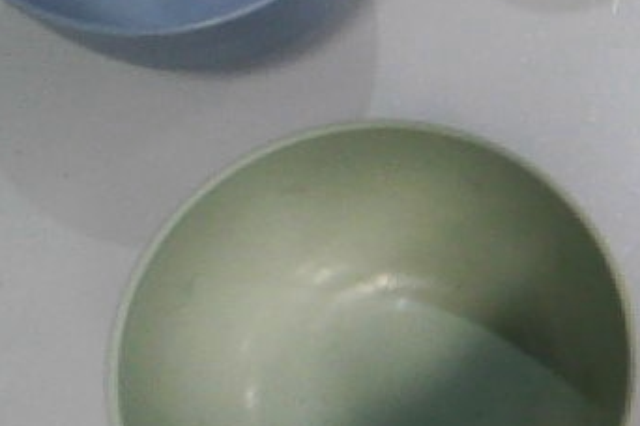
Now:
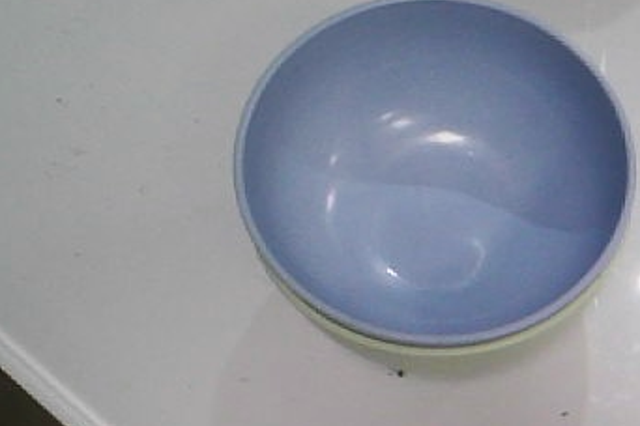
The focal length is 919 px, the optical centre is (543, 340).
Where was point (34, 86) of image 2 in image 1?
out of view
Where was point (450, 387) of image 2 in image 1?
out of view
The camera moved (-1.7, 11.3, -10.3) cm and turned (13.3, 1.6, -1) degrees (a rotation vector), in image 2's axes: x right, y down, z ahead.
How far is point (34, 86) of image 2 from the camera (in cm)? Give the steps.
Match in image 1: out of view, so can't triangulate
Depth ≈ 41.6 cm
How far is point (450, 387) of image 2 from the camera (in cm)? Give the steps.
Match in image 1: out of view, so can't triangulate
Depth ≈ 35.5 cm
